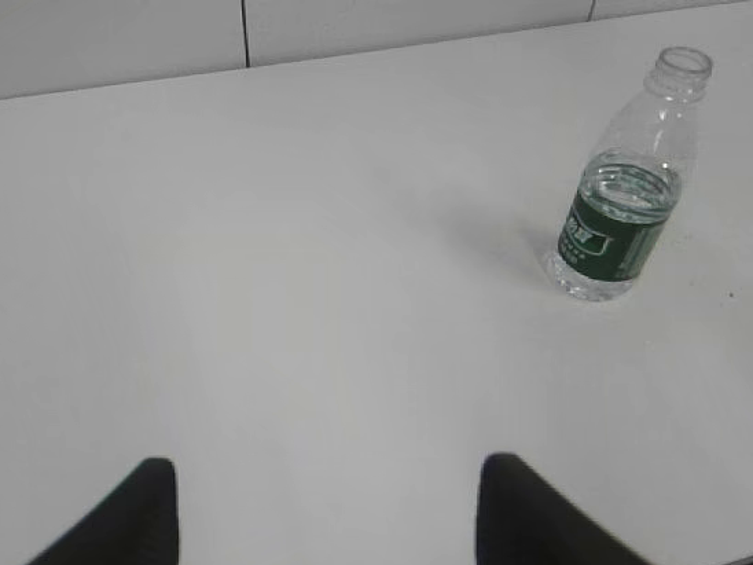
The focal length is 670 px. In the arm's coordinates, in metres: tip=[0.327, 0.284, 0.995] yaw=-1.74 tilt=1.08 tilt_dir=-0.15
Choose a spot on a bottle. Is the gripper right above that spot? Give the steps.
Bottle: at (635, 175)
Going straight down, the gripper lands: below the picture
Offset right in the picture ~ 0.190 m
Offset up in the picture ~ 0.289 m
Picture right, in the arm's axes = (cos(yaw), sin(yaw)) = (cos(-1.74), sin(-1.74)) = (-0.168, -0.986)
Picture up, in the arm's axes = (-sin(yaw), cos(yaw)) = (0.986, -0.168)
Move = offset right * picture right + offset up * picture up = 0.190 * (-0.168, -0.986) + 0.289 * (0.986, -0.168) = (0.253, -0.236) m
Goal = tip + move = (0.327, 0.284) + (0.253, -0.236) = (0.580, 0.048) m
Distance to move = sqrt(0.253**2 + (-0.236)**2) = 0.346 m
Lined up (within 0.02 m)? 0.346 >= 0.02, so no
